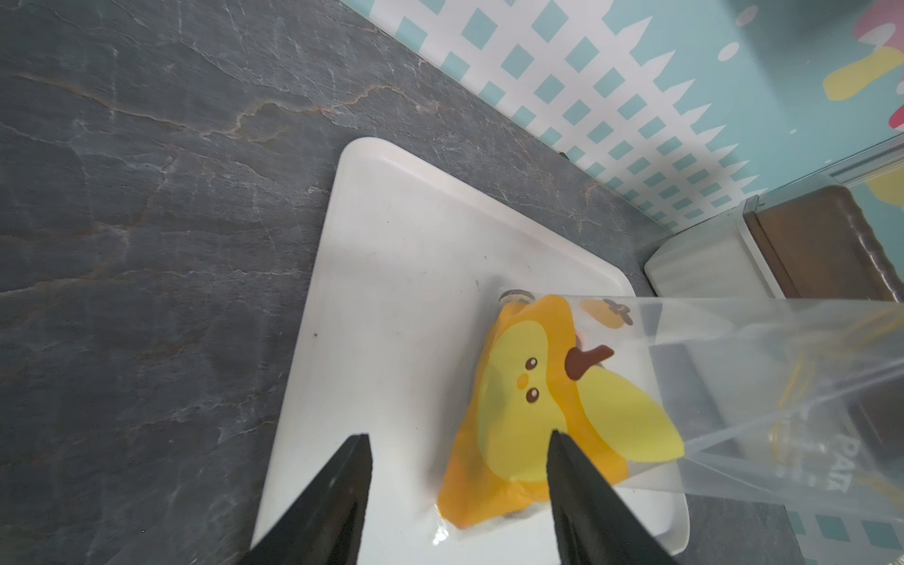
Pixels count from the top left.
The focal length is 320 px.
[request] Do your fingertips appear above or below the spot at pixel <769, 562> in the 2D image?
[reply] above
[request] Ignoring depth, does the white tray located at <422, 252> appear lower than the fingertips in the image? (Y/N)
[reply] N
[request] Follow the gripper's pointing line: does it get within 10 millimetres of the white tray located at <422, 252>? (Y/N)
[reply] N
